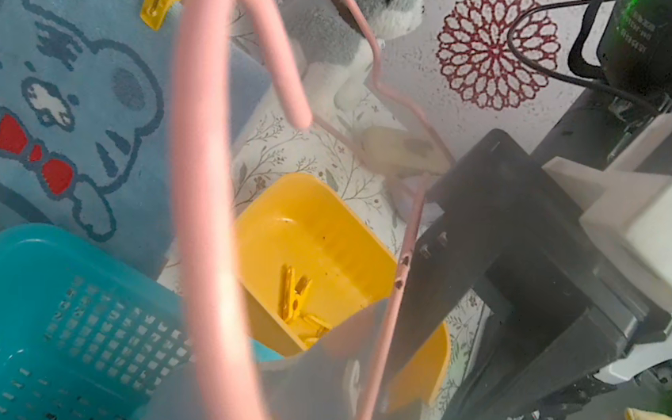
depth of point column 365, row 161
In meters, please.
~0.699 meters
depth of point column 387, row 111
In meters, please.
~0.803 meters
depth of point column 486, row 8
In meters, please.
~0.732 meters
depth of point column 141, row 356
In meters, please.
~0.387 meters
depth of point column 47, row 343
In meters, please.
~0.391 meters
